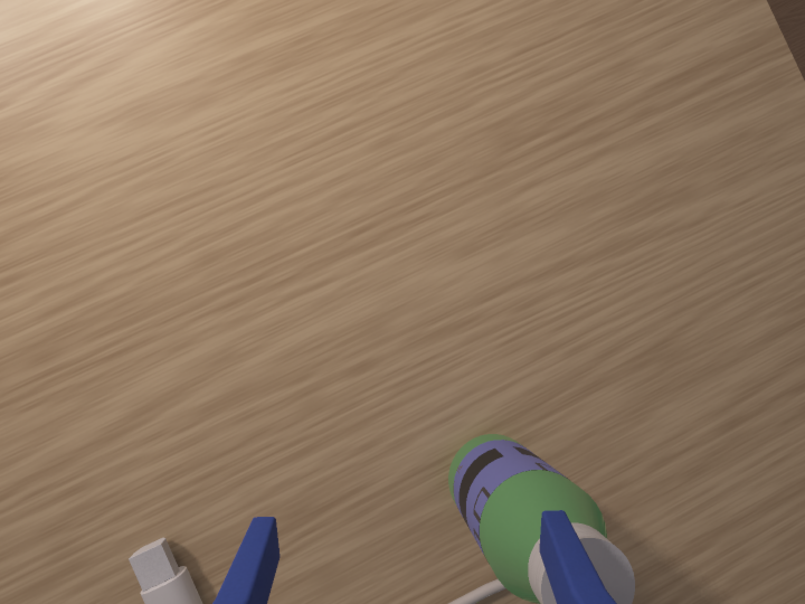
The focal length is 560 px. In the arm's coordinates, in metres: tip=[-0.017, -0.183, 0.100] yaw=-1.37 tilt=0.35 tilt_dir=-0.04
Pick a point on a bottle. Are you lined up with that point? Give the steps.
Bottle: pixel (511, 517)
Going straight down, the gripper lands at: (384, 443)
Error right in the picture ≈ 0.040 m
Error up in the picture ≈ -0.008 m
Picture right, in the arm's axes = (cos(yaw), sin(yaw)) = (cos(-1.37), sin(-1.37)) = (0.199, -0.980)
Picture up, in the arm's axes = (-sin(yaw), cos(yaw)) = (0.980, 0.199)
Move = error right × picture right + error up × picture up = 0.040 × (0.199, -0.980) + (-0.008) × (0.980, 0.199) = (0.000, -0.041) m
New position = tip + move = (-0.017, -0.183) + (0.000, -0.041) = (-0.017, -0.224) m
Length of the move = √(0.000² + (-0.041)²) = 0.041 m
Lined up (within 0.02 m)? 0.041 ≥ 0.02, so no
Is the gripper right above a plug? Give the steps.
Plug: pixel (162, 576)
Going straight down, the gripper lands at: (384, 443)
Error right in the picture ≈ -0.106 m
Error up in the picture ≈ -0.055 m
Picture right, in the arm's axes = (cos(yaw), sin(yaw)) = (cos(-1.37), sin(-1.37)) = (0.199, -0.980)
Picture up, in the arm's axes = (-sin(yaw), cos(yaw)) = (0.980, 0.199)
Move = error right × picture right + error up × picture up = -0.106 × (0.199, -0.980) + (-0.055) × (0.980, 0.199) = (-0.075, 0.093) m
New position = tip + move = (-0.017, -0.183) + (-0.075, 0.093) = (-0.092, -0.090) m
Length of the move = √((-0.075)² + 0.093²) = 0.119 m
Lined up (within 0.02 m)? 0.119 ≥ 0.02, so no
